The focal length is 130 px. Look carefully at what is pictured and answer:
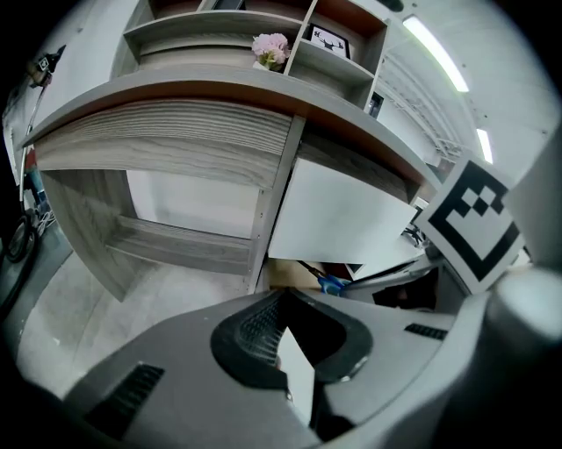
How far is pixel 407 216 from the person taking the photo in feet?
0.494

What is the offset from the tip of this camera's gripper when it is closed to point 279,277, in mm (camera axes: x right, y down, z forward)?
(-17, 60, 151)

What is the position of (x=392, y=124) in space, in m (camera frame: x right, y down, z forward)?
(2.691, -2.462, 2.311)

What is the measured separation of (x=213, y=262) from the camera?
437 millimetres

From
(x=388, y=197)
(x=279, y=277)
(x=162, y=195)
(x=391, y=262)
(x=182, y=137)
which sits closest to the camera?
(x=182, y=137)

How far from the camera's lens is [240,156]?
106 millimetres

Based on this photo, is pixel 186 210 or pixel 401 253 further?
pixel 401 253

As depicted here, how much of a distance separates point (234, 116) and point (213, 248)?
18.66 inches

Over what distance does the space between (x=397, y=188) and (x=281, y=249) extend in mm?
183

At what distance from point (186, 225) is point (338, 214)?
56.8cm

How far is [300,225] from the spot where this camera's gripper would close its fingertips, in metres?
0.058

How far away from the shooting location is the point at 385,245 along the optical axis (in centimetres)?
17.9

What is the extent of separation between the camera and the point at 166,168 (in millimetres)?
98

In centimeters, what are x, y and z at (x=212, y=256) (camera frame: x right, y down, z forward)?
(-26.1, 12.5, 44.7)

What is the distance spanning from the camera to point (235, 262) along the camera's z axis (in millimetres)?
461

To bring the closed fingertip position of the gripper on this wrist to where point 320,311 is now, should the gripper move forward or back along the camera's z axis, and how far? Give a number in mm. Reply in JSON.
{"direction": "back", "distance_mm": 42}

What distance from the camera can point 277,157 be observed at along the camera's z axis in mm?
111

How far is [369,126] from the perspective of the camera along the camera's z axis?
0.065 metres

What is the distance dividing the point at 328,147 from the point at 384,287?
152 millimetres

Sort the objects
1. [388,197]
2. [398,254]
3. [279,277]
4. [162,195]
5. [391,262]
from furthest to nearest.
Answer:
[398,254], [391,262], [162,195], [279,277], [388,197]

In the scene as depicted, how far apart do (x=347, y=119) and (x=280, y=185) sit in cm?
7.9

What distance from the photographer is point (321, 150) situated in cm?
12.5

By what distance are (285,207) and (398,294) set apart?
132 millimetres

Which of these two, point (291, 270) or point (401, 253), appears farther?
point (401, 253)

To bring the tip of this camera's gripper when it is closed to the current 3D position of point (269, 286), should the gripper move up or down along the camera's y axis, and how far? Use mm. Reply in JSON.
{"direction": "down", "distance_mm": 43}

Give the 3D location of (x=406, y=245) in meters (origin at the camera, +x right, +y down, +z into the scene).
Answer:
(1.992, 0.387, 1.713)

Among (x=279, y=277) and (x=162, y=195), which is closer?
(x=279, y=277)
